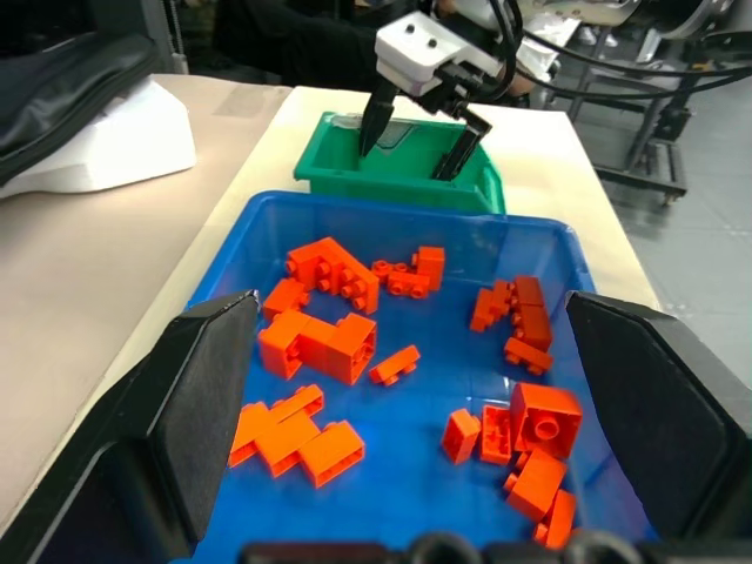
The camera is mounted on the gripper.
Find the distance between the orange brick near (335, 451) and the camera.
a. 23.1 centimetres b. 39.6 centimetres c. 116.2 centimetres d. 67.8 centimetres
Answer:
a.
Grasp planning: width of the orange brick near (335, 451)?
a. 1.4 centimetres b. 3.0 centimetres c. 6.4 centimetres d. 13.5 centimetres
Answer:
b.
